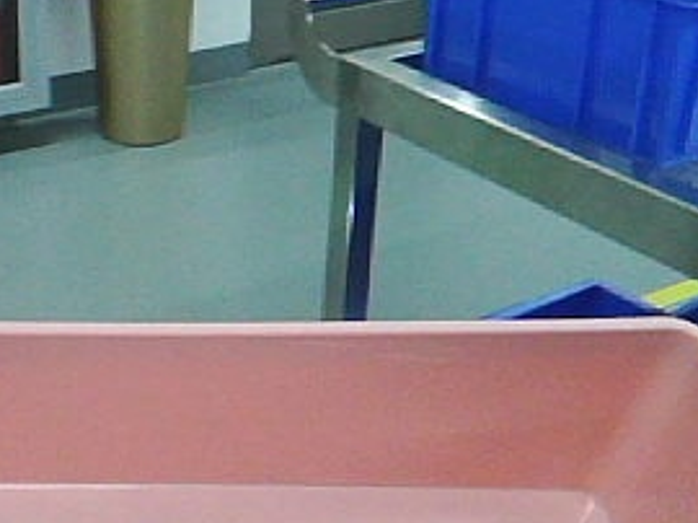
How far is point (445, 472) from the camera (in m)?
0.461
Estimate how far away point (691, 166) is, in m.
1.178
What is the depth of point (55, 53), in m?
3.315
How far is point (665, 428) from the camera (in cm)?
42.0
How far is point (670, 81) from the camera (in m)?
1.155
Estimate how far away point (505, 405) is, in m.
0.428
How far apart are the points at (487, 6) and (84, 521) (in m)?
0.989
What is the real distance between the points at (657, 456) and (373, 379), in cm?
10.2
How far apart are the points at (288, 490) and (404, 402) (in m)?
0.068
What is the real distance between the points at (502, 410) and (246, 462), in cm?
9.3
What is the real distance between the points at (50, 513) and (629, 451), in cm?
20.9
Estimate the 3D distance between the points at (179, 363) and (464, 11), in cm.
102.3
